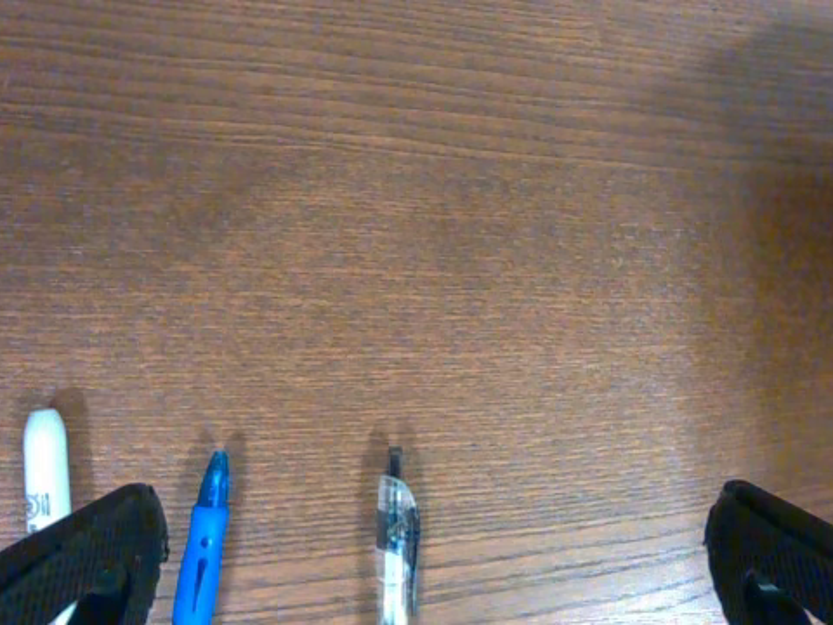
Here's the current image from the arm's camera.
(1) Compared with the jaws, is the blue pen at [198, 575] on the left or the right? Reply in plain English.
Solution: Left, I think.
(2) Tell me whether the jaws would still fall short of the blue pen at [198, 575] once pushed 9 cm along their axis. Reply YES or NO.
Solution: NO
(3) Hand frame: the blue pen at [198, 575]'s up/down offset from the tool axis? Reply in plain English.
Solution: Should be 7.5 cm down.
